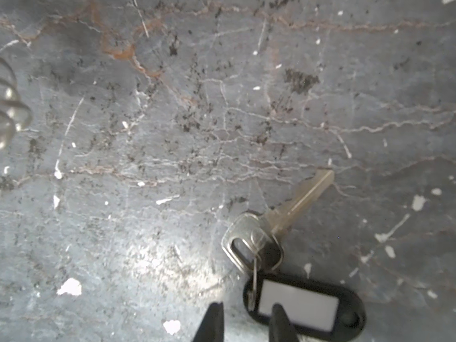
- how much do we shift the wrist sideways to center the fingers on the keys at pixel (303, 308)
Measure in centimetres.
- It comes to 2.1 cm right.
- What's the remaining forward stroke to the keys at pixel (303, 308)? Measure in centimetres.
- About 1.0 cm.
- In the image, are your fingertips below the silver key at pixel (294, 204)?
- Yes.
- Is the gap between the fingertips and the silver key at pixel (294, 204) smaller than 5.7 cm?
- Yes
